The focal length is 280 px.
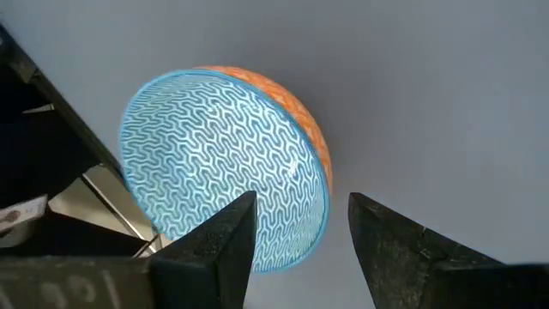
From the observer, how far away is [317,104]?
18.1 centimetres

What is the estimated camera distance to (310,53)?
168 millimetres

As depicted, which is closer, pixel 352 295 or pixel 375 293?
pixel 375 293

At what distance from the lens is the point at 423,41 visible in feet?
0.497

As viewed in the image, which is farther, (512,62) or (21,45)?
(21,45)

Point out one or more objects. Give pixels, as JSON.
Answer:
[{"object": "bright blue patterned bowl", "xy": [223, 163]}]

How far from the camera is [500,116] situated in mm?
157

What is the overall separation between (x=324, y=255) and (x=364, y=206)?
161 mm

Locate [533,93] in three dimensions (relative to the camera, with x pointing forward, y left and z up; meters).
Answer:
(0.148, -0.137, 0.034)

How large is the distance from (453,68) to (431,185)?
3.01 inches

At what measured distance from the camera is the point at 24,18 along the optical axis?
0.731 feet

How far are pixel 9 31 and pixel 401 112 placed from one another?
0.317 metres

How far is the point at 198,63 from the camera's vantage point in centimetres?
19.5

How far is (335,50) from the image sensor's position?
0.164 metres

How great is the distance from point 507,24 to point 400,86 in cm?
5.6

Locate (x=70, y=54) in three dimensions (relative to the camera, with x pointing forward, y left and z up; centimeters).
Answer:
(22.5, 17.0, 8.4)

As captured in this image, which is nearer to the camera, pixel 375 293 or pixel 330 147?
pixel 375 293

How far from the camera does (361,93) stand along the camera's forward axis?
0.567 ft
